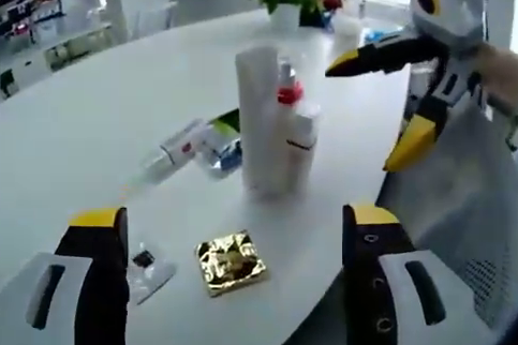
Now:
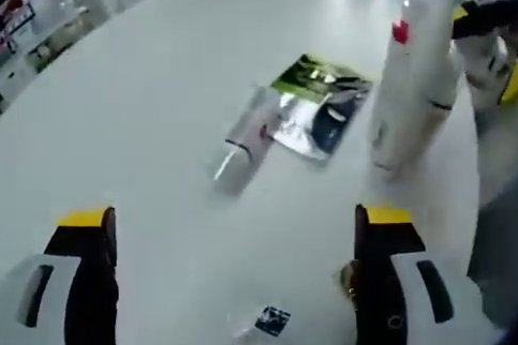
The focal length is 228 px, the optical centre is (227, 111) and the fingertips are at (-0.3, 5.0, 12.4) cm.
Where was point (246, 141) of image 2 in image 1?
[172, 151]
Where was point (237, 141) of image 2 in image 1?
[167, 149]
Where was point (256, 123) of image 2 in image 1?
[184, 141]
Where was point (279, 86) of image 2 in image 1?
[214, 123]
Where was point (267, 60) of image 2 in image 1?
[225, 101]
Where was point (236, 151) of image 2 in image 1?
[164, 156]
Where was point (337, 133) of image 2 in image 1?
[237, 160]
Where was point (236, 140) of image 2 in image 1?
[167, 148]
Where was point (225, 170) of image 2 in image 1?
[153, 166]
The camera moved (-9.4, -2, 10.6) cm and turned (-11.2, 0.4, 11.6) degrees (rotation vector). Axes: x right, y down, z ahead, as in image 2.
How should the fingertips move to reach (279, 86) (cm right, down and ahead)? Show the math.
Match in image 1: (214, 123)
Lens distortion: small
Corrected for the turn = (214, 123) rotated by (11.2, -0.4, -11.6) degrees = (210, 81)
Shift in x = 210 - 279 = -69 px
Pixels from centre = 210 - 227 = -17 px
Depth = (focal length * move right - pixels from centre * move ahead) / shift = (228 * (-9.4) - (-17) * 10.6) / (-69) = (-2143.2 - (-180.2)) / (-69) = -1963 / (-69) = 28.4 cm
Right of the camera: about 6.5 cm
Down from the camera: about -3.3 cm
From the fingertips = (right, down, depth) - fingertips = (6.5, -3.3, 28.4) - (-0.3, 5.0, 12.4) = (6.8, -8.3, 16.0) cm
Would the fingertips close on that exact spot? no
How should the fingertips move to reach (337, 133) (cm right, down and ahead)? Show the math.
Match in image 1: (237, 160)
Lens distortion: too large to triangulate
Depth: about 22.1 cm
Right of the camera: about 11.6 cm
Down from the camera: about 2.3 cm
From the fingertips = (right, down, depth) - fingertips = (11.6, 2.3, 22.1) - (-0.3, 5.0, 12.4) = (11.9, -2.7, 9.7) cm
Would the fingertips close on that exact spot? no
